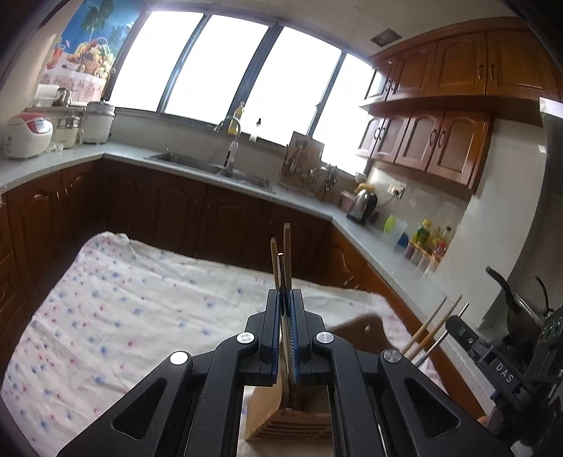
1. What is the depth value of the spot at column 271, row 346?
~3.0 inches
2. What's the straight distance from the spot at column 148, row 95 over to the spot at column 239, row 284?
~76.4 inches
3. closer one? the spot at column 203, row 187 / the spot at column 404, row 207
The spot at column 203, row 187
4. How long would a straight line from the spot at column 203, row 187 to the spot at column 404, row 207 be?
~52.6 inches
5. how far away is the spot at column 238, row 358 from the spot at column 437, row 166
~46.5 inches
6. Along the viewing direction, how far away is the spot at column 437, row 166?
~33.3 inches
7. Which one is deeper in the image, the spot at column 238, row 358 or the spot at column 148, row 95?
The spot at column 148, row 95
